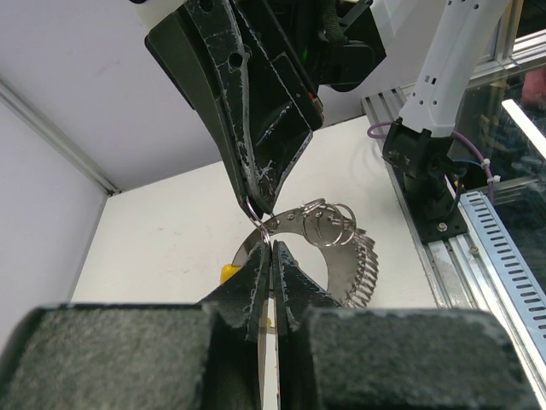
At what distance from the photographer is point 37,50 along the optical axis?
2.177ft

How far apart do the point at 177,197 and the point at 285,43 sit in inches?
25.31

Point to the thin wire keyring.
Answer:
(264,229)

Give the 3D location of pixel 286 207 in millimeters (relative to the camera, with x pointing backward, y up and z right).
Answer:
(-659, 2, 25)

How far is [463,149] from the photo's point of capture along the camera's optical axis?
23.30 inches

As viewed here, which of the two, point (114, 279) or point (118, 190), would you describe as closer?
point (114, 279)

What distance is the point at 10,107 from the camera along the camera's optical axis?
2.388ft

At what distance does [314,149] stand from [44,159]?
62.8 cm

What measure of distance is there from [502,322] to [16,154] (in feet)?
3.06

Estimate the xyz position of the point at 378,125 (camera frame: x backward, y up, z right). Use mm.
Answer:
(-676, 168, 213)

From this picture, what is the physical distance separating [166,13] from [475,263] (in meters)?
0.49

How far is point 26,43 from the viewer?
65.2 centimetres

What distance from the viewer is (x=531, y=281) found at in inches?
17.11

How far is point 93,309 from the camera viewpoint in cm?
3.5

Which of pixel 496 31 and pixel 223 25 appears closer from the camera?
pixel 223 25

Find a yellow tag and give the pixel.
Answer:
[228, 273]

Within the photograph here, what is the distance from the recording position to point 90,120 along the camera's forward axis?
78.7 cm

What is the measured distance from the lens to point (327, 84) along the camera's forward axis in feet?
0.95

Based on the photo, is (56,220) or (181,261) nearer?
(181,261)
